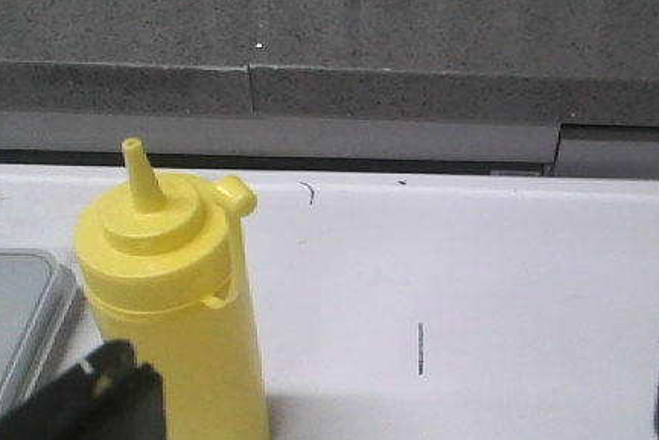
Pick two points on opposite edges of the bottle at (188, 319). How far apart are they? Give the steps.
Actual span ≈ 5.9 cm
Edge pixels: (100, 325), (253, 316)
Span in pixels = √((253 - 100)² + (325 - 316)²) = 153 px
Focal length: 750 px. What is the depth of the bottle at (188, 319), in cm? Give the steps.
Depth = focal length × actual span / span in pixels = 750 × 5.9 / 153 = 28.9 cm
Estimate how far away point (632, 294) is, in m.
0.483
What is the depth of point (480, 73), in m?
0.510
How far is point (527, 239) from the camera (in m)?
0.520
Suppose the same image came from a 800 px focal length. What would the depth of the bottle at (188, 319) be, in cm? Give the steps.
Depth = focal length × actual span / span in pixels = 800 × 5.9 / 153 = 30.8 cm
